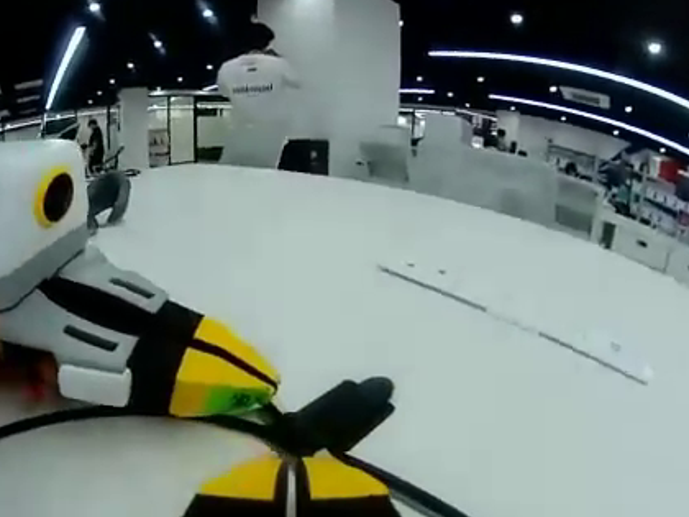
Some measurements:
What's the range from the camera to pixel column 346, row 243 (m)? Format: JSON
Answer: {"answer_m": 0.417}
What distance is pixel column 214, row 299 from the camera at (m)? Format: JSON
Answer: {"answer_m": 0.252}
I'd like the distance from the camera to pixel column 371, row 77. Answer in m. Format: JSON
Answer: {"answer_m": 2.711}
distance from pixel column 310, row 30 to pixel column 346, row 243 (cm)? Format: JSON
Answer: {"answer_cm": 270.0}
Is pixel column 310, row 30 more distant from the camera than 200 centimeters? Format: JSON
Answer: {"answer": true}
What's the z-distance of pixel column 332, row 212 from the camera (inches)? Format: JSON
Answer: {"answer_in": 22.9}
